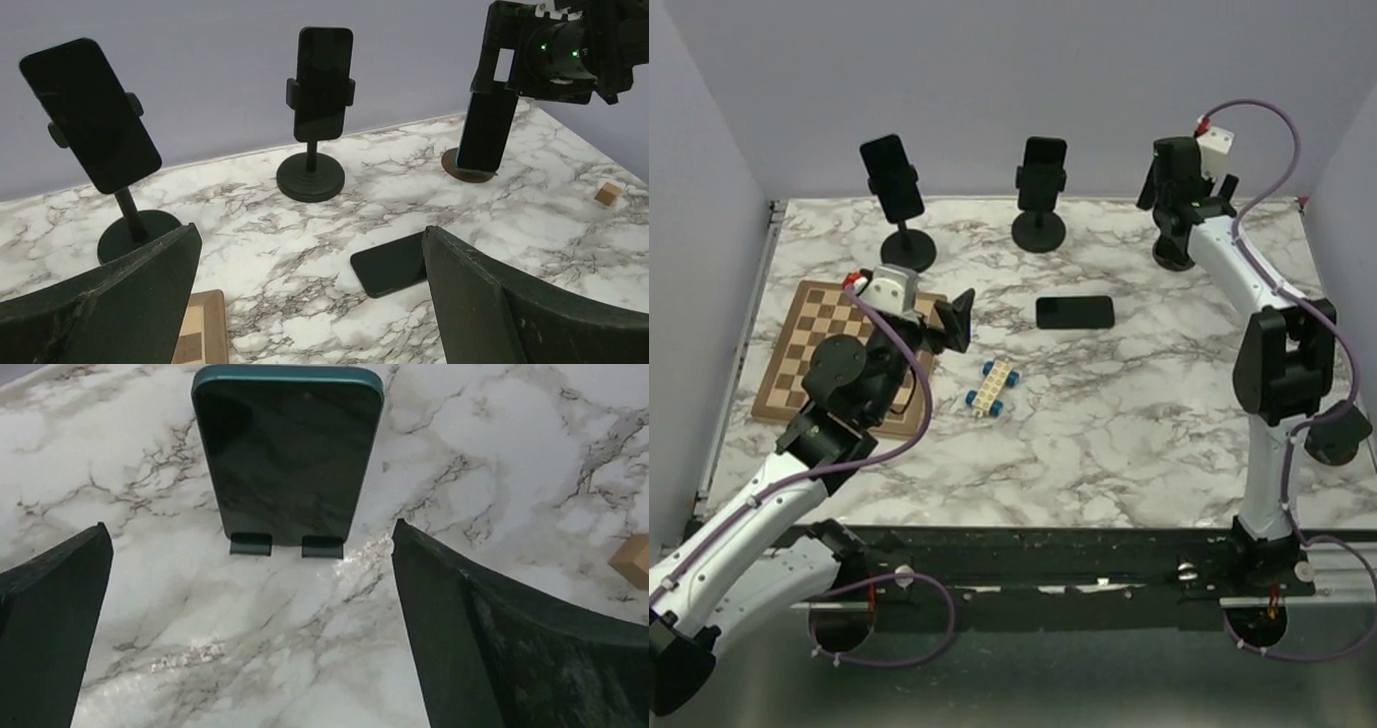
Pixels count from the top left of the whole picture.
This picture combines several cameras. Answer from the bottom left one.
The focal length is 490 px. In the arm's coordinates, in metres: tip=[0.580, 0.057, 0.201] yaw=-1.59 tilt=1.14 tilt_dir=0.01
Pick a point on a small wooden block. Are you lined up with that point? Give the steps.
Small wooden block: at (643, 559)
Spot straight below the gripper: (281, 575)
Gap right in the picture ≈ 0.215 m
Gap up in the picture ≈ 0.004 m
Picture right, in the arm's axes = (cos(yaw), sin(yaw)) = (cos(-1.59), sin(-1.59)) = (-0.019, -1.000)
Picture up, in the arm's axes = (-sin(yaw), cos(yaw)) = (1.000, -0.019)
Move = gap right · picture right + gap up · picture up = 0.215 · (-0.019, -1.000) + 0.004 · (1.000, -0.019) = (0.000, -0.215) m
Goal = tip + move = (0.580, 0.057) + (0.000, -0.215) = (0.580, -0.158) m
Distance to move = √(0.000² + (-0.215)²) = 0.215 m
Lined up (within 0.02 m)? 0.215 ≥ 0.02, so no
